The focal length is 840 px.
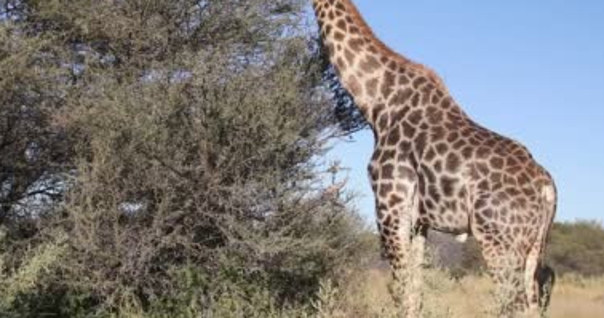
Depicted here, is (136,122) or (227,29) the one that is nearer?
(136,122)

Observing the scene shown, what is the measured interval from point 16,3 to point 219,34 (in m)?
2.16

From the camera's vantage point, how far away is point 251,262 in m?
7.56

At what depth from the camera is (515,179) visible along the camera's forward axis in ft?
22.8

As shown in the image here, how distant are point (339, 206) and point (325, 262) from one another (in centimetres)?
64

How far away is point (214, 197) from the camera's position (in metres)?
7.35

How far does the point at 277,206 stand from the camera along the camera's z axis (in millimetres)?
7682

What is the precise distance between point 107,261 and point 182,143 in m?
1.20

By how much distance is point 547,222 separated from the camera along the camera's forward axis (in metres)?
6.96

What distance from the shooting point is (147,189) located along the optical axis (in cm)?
724

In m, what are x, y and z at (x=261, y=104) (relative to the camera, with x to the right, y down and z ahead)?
(-0.36, -0.48, 7.44)

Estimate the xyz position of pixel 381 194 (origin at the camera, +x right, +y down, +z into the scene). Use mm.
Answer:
(689, 307, 7452)

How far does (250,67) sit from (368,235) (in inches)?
107

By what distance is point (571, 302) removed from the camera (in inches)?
764

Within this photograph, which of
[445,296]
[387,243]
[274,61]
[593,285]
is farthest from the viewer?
[593,285]

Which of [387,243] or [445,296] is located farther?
[387,243]

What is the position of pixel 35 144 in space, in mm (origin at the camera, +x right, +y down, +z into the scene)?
(-2444, -131, 7608)

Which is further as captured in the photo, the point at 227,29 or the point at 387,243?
the point at 227,29

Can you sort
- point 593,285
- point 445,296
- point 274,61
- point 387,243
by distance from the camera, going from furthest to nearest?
1. point 593,285
2. point 274,61
3. point 387,243
4. point 445,296

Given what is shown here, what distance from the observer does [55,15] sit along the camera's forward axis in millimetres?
8244

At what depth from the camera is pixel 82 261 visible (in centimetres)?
705

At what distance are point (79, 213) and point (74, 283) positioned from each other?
1.90ft

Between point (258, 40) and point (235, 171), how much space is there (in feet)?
7.88
